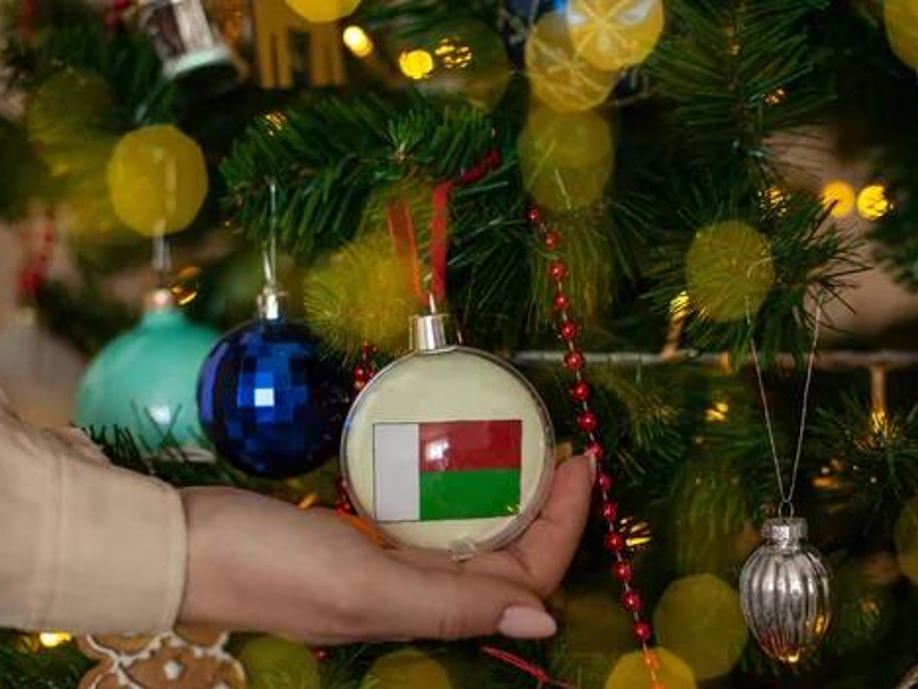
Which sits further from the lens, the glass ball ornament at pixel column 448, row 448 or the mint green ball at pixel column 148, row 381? The mint green ball is the farther one.
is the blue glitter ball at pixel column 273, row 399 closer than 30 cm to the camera No
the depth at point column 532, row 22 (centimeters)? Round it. Estimated at 73 cm.
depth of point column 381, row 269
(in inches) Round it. Maybe 27 in.
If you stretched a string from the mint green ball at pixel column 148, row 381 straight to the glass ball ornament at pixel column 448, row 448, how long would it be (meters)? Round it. roughly 0.24 m
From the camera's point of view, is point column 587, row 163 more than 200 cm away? No
